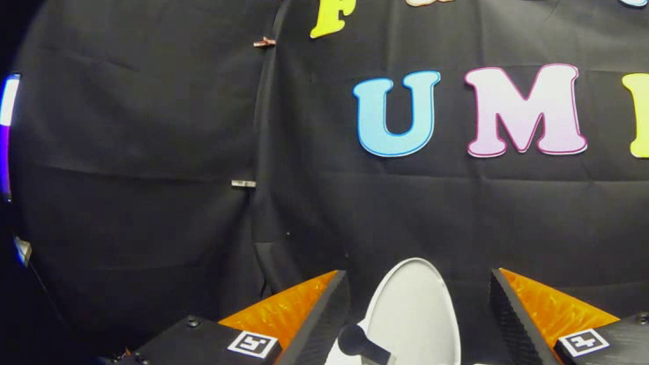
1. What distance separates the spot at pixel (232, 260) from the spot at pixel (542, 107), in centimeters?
Best guess: 138.7 centimeters.
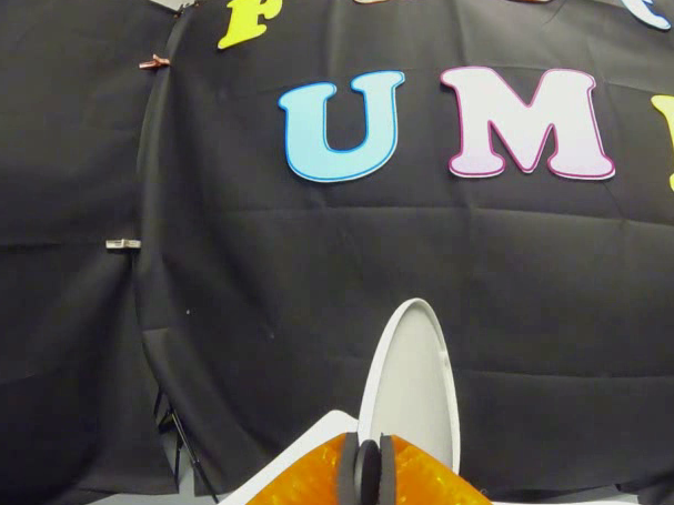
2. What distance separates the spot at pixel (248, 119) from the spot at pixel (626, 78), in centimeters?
Best guess: 100.6 centimeters.
